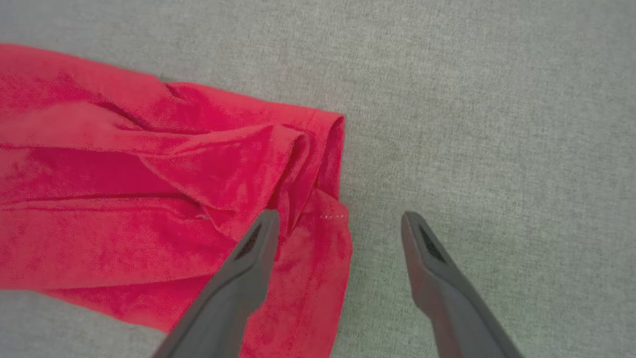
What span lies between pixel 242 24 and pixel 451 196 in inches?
6.58

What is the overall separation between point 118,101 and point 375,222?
14.9 cm

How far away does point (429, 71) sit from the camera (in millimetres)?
180

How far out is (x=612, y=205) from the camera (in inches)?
6.12

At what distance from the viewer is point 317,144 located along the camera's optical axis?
0.500 feet

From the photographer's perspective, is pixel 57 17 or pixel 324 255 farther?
pixel 57 17

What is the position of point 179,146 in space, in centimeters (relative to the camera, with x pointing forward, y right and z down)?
(15.2, -6.6, -1.6)

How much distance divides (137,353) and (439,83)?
0.221m

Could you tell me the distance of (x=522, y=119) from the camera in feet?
0.554

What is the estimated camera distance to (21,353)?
0.565 ft

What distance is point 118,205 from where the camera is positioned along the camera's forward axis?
162mm

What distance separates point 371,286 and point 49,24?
27.4 centimetres

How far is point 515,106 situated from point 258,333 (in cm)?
18.3

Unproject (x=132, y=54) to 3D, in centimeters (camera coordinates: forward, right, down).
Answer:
(19.9, -11.9, -7.9)

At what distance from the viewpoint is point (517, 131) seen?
0.167 m

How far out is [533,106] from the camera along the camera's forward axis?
171mm

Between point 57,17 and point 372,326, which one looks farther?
point 57,17

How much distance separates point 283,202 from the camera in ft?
0.477

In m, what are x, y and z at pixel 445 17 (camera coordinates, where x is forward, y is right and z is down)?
(0.191, 0.083, -0.105)

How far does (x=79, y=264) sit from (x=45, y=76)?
0.107m
